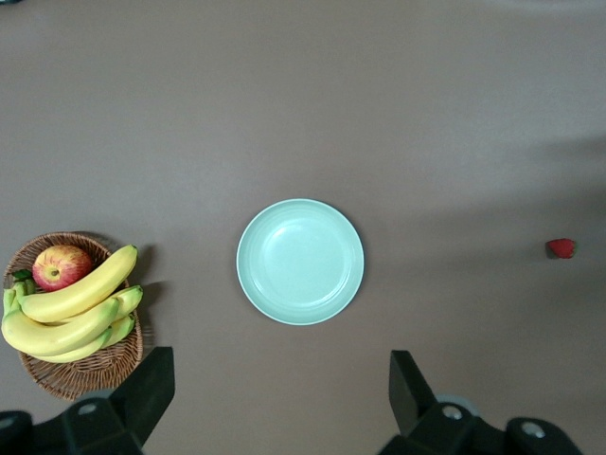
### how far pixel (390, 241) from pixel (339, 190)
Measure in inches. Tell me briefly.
Roughly 4.6 in in a straight line.

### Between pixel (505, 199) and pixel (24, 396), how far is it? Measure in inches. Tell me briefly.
Best guess: 34.2 in.

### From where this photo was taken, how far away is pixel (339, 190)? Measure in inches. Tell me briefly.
The camera is 23.0 in from pixel (339, 190).

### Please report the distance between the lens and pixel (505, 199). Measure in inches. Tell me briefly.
22.8 in or so.

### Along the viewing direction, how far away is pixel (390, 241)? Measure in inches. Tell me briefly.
Somewhere near 23.1 in.

